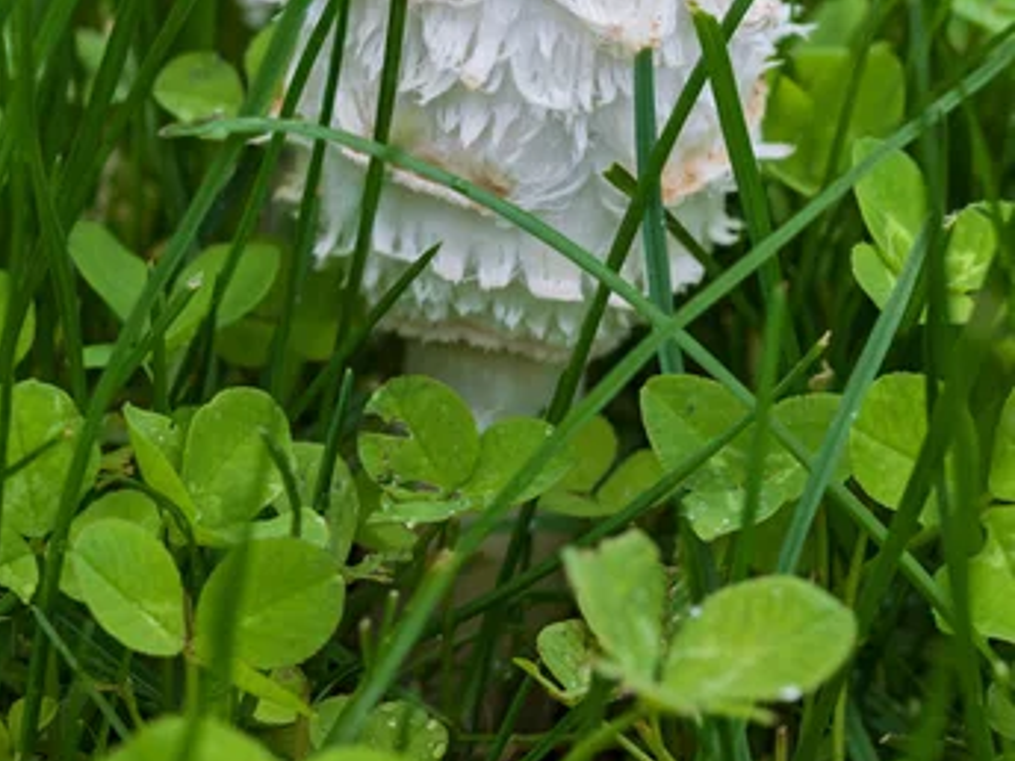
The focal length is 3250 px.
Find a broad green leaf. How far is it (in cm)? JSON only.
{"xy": [730, 467], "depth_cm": 29.8}
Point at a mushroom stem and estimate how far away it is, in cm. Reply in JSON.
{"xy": [485, 379], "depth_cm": 34.4}
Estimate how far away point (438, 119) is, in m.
0.31
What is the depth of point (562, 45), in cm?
30.7
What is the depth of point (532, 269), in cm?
31.6
